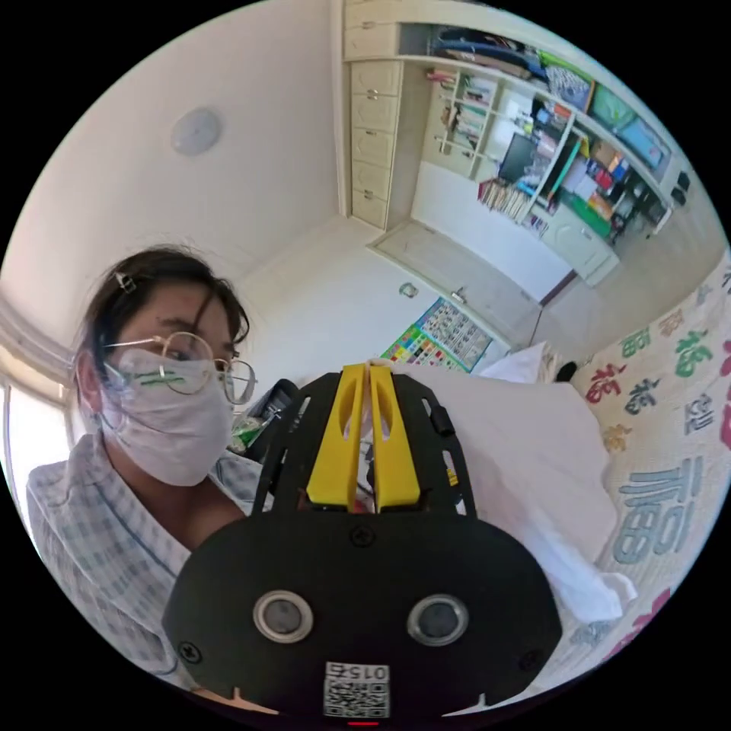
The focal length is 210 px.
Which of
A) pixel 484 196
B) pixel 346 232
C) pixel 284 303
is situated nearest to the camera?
pixel 484 196

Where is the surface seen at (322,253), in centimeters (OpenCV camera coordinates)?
(-47.3, -124.1, 205.4)

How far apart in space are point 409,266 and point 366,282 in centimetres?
50.9

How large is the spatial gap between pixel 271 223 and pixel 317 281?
78.0 centimetres

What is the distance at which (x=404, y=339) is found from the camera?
1.78 metres

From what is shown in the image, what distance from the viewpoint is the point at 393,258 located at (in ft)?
6.78

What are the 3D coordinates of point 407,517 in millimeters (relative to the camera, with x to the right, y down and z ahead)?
(11, 39, 48)

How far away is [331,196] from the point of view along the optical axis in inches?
77.07

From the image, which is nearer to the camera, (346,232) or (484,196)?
(484,196)

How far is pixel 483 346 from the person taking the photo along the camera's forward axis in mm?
1772

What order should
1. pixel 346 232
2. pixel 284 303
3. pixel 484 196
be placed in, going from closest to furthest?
pixel 484 196, pixel 284 303, pixel 346 232

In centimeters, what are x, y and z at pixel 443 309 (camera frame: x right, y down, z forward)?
(71.1, -56.3, 186.8)

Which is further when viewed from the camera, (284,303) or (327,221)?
(327,221)

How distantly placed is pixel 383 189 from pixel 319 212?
77.5cm

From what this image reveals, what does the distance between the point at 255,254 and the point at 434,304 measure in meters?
1.86

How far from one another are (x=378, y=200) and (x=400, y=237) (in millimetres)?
496

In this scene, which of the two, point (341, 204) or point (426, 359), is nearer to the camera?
point (426, 359)

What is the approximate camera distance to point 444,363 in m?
1.72

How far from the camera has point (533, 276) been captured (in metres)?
1.79

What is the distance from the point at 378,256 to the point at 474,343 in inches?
51.37

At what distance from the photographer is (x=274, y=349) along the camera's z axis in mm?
1703

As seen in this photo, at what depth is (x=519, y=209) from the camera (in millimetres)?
1067

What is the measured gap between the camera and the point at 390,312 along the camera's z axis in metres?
1.85
